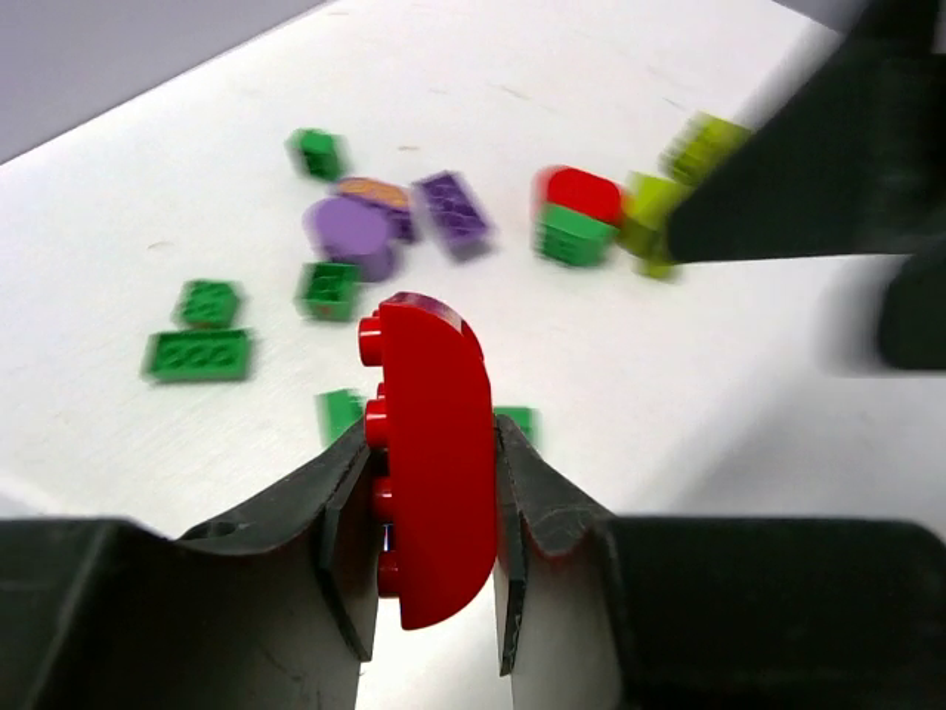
In pixel coordinates where y counts downward from the top row, which of the green lego at [188, 355] or the green brick at [577, 240] has the smaller y value? Answer: the green brick
Suppose a half-photo thumbnail must exclude the green lego at [188, 355]. Which half, right or left, should it show? Answer: right
If someone meant to list the purple brick at [461, 225] and the green lego at [188, 355] from right to left but mistakenly went left to right, which would they name first, the green lego at [188, 355] or the purple brick at [461, 225]? Answer: the green lego
Viewing this photo on a small screen that starts at the top and scrolls down, which of the purple brick at [461, 225] or the green lego at [188, 355] comes into view last? Answer: the green lego
